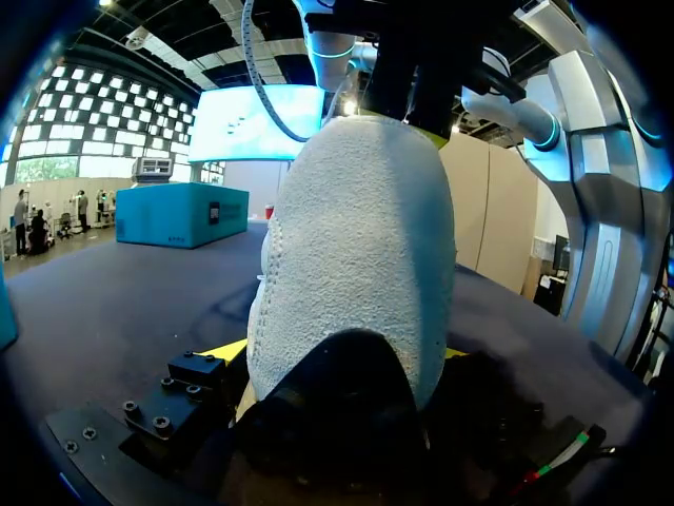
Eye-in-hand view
Depth estimate for the surface at (231, 252), please. Answer: 0.413 m
Find the depth of the surface at (297, 72). Answer: 3.346 m
Tell me if the surface at (318, 89) is nearer to the camera than 3 m. (Y/N) Answer: Y
